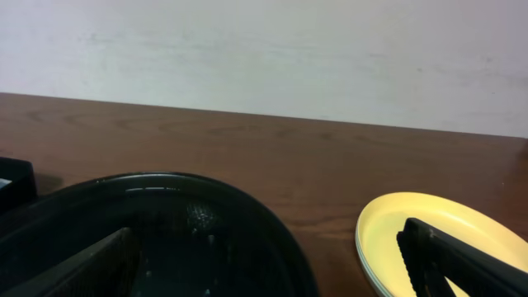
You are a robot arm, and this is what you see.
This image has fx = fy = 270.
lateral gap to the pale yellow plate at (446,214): right: 9.3 in
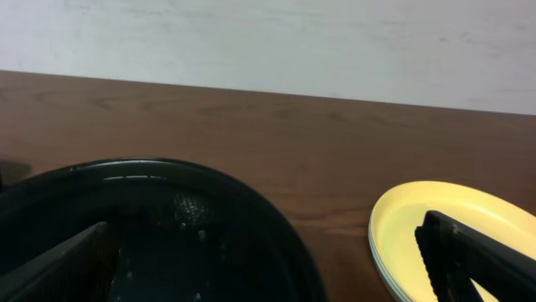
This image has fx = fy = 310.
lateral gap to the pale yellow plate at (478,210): right: 9.5 in
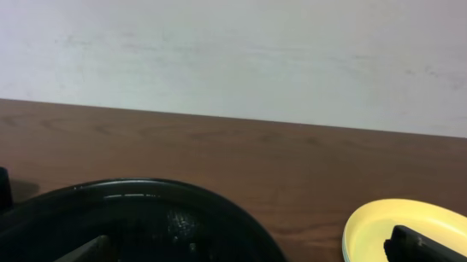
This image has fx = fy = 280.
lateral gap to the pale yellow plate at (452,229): right: 9.9 in
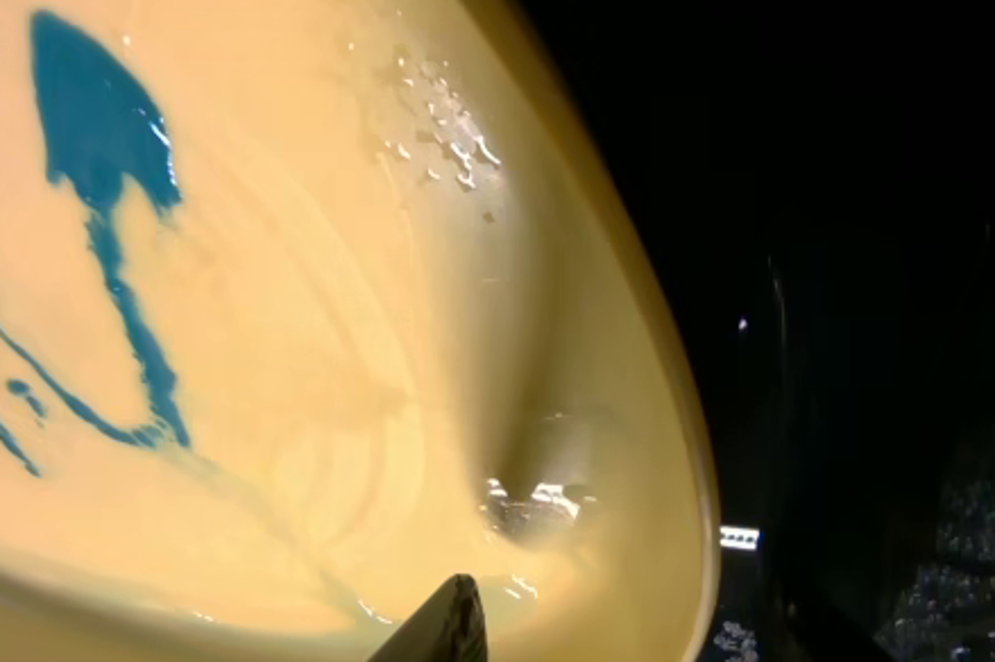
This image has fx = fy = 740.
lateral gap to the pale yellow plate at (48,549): left: 4.2 in
